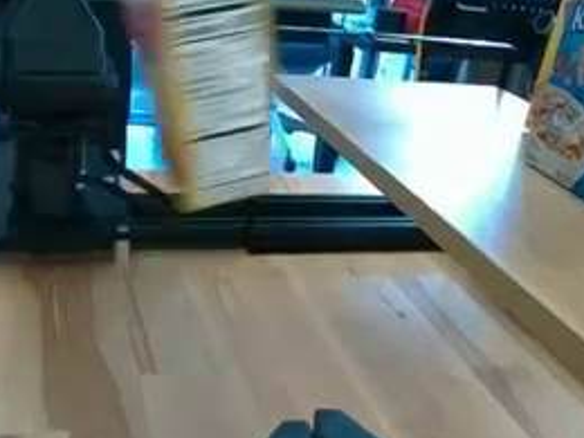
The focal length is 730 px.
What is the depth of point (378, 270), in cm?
61.8
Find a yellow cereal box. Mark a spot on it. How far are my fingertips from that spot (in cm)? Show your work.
Where the fingertips would meet: pixel (318, 434), depth ≈ 10.9 cm
Yellow cereal box: pixel (212, 64), depth ≈ 30.6 cm
Ahead = object depth - fingertip depth = 30.6 - 10.9 = 19.7 cm
Right of the fingertips ≈ -2.5 cm
Down from the fingertips ≈ -12.2 cm
Straight-line distance = sqrt(ahead^2 + right^2 + down^2) = sqrt(19.7^2 + (-2.5)^2 + (-12.2)^2) = 23.3 cm
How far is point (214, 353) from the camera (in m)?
0.479
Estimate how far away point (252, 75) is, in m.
0.315
